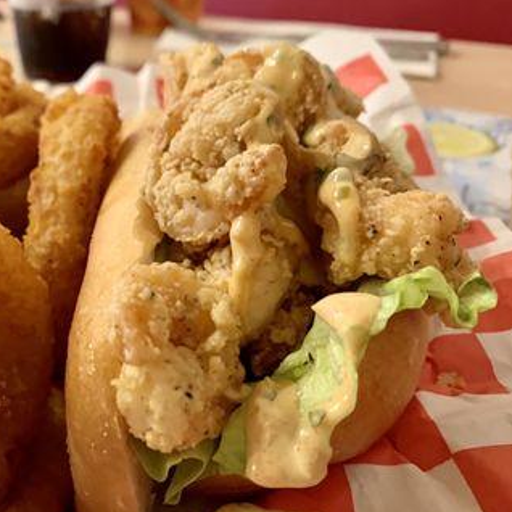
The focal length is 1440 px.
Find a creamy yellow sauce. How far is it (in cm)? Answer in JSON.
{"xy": [311, 430], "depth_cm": 42.2}
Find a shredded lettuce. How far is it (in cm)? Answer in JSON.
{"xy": [317, 374], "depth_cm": 43.1}
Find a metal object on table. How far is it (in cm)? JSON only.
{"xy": [237, 39], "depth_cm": 94.4}
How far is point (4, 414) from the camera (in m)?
0.50
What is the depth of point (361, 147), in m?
0.48
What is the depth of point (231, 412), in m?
0.44
